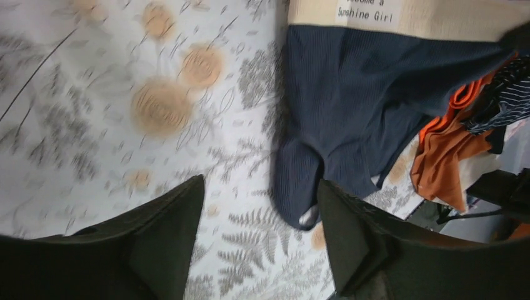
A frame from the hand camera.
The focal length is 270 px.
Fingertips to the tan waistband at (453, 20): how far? 219 millimeters.
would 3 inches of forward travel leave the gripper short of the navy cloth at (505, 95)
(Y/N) Y.
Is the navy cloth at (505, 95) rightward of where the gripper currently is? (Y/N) Y.
